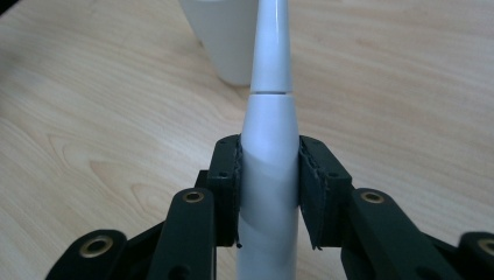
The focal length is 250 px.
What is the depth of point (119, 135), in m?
0.249
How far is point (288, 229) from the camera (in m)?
0.091
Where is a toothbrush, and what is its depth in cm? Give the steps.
Position in the image: (268, 219)
Opposite edges: (241, 139), (298, 141)
Size in pixels = √((298 - 241)² + (141 - 139)²) = 57 px
Actual size ≈ 2.1 cm
Distance from the camera = focal length · actual size / size in pixels = 250 · 2.1 / 57 = 9.2 cm
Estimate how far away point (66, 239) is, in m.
0.208
